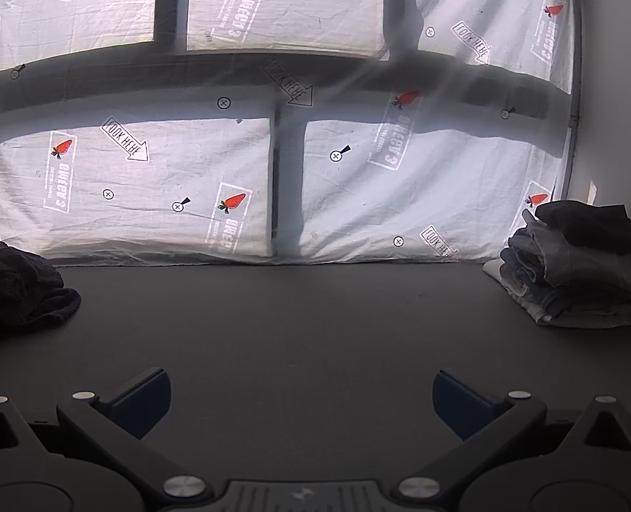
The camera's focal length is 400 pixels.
How much is the distance from the white printed sheet seen at column 196, row 167 to pixel column 569, row 382? Tell me briefly. That's roughly 89.3 cm.
How much is the distance from pixel column 94, row 220 to the dark table seen at column 302, row 316? Tell me briefly. That's roughly 60.7 cm.
How much is the distance from pixel column 88, row 222 to pixel column 383, row 328? Tell me briefly. That's roughly 77.2 cm.
How much is the distance from pixel column 474, row 326 to pixel column 204, row 318? Tell me briefly. That's roughly 51.9 cm.
Compute the depth of pixel column 383, row 328 in camera coordinates. Tell me briefly. Roughly 71.9 cm from the viewpoint.
So how far away from us is the dark table seen at column 302, row 316 in this picture? Tell me briefly. It's about 74.7 cm away.
distance from camera to the white printed sheet seen at column 196, row 167? Tell me briefly. About 89.5 cm from the camera.
Need depth of pixel column 204, row 318 from the camera. Tell me briefly. That's 72.6 cm.
